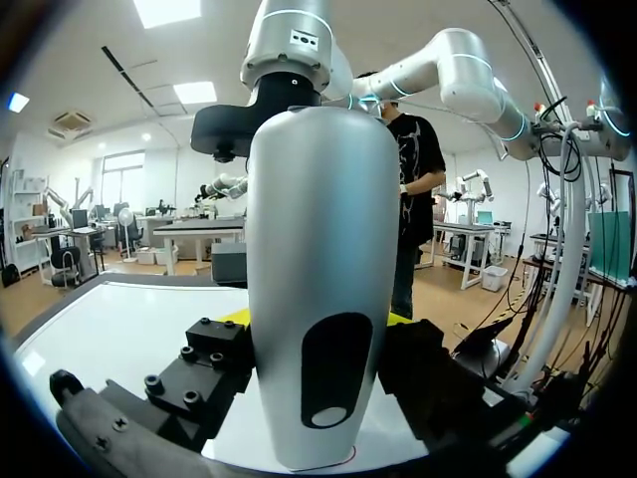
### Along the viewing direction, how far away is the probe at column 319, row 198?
roughly 60 mm

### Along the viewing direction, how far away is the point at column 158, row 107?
roughly 2206 mm

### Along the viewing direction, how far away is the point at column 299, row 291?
roughly 62 mm

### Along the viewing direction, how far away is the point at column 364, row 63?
roughly 1799 mm

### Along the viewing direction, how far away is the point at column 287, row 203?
roughly 61 mm

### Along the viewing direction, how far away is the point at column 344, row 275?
roughly 62 mm

